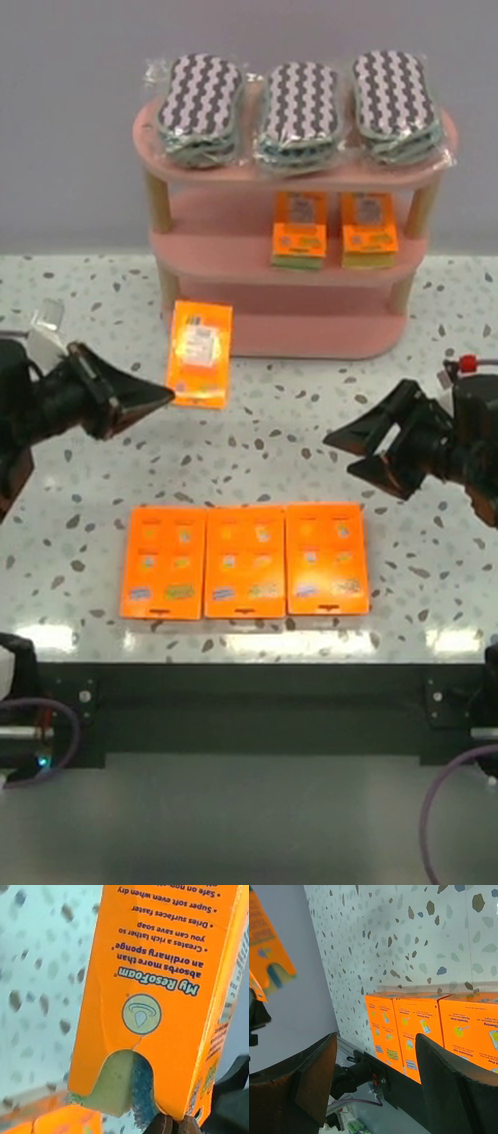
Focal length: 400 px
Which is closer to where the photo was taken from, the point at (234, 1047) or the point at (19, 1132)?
The point at (19, 1132)
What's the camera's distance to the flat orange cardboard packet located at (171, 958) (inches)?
5.2 inches
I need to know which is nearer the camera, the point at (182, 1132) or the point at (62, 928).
The point at (182, 1132)
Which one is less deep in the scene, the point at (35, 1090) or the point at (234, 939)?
The point at (234, 939)
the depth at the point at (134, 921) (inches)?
5.3 inches
